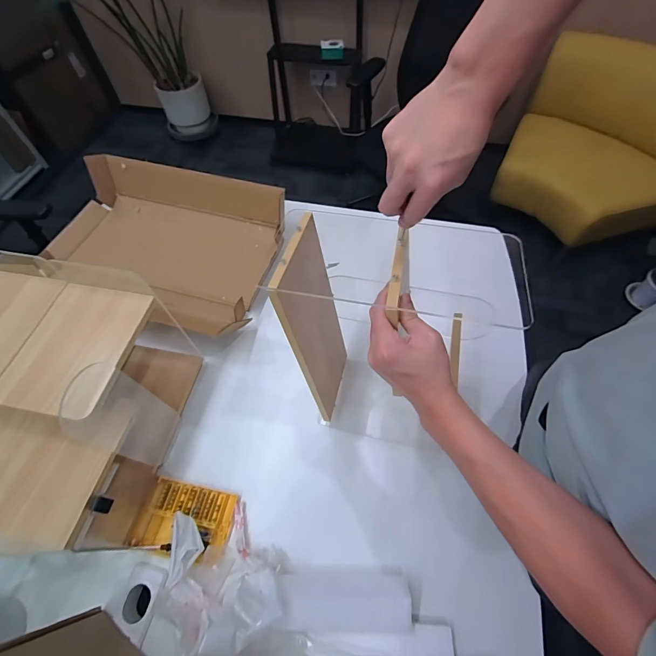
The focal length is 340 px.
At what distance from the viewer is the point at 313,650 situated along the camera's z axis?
0.490 meters

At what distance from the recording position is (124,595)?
54.2cm

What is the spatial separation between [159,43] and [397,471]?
253.1cm

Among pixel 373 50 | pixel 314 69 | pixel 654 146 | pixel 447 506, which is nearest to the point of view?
pixel 447 506

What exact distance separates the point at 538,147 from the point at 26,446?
7.202 feet

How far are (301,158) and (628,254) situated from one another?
75.78 inches

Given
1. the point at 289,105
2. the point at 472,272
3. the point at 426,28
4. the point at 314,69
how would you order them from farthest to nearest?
1. the point at 289,105
2. the point at 314,69
3. the point at 426,28
4. the point at 472,272

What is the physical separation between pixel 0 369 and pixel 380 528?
2.087 ft

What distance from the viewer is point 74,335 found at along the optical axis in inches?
19.73

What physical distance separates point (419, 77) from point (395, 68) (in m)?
0.458

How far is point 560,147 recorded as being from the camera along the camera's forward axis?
1.704 metres

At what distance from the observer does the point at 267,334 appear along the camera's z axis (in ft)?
2.588

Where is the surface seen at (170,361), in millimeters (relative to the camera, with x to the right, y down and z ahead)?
(-327, 69, 714)

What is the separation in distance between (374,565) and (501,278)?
0.641 meters

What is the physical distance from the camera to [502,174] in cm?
174.1

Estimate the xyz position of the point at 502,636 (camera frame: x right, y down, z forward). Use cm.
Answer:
(27.1, 47.9, 53.3)

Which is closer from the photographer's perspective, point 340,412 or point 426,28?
point 340,412

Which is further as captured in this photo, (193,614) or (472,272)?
(472,272)

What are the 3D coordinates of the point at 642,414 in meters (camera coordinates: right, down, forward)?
(0.254, 0.069, 0.278)

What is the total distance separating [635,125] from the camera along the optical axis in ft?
5.414

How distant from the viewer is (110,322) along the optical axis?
20.19 inches

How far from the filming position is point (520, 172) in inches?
67.65
